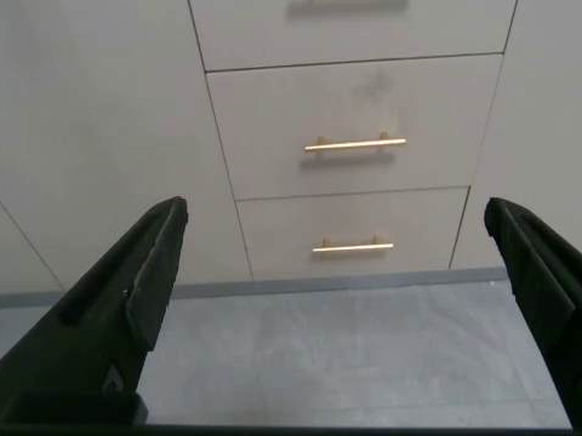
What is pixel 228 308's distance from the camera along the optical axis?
0.889 meters

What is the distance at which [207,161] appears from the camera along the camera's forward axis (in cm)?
64.4

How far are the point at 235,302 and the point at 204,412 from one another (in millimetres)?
237

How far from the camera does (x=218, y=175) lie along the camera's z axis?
2.174 ft

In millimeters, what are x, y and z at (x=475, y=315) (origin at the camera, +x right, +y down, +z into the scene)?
(388, 206, 813)

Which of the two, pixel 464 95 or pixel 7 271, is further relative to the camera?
pixel 7 271

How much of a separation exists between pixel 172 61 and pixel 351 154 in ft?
0.959

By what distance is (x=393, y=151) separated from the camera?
62.8 centimetres

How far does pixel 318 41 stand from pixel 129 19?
239 millimetres

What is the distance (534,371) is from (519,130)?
46.0 cm

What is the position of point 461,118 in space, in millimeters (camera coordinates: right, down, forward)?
(258, -152, 588)

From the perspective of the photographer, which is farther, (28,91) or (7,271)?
(7,271)

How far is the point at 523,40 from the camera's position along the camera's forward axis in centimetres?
51.0

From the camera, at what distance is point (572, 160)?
63.8cm

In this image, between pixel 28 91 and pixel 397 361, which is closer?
pixel 28 91

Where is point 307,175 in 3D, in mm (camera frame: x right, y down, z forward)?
(27, -72, 660)

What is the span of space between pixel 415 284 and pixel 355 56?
55.0 centimetres

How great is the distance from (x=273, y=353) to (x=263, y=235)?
24.7cm

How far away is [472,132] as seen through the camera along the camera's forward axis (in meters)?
0.604

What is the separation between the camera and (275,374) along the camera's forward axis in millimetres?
774

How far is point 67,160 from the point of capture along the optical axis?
64.7cm
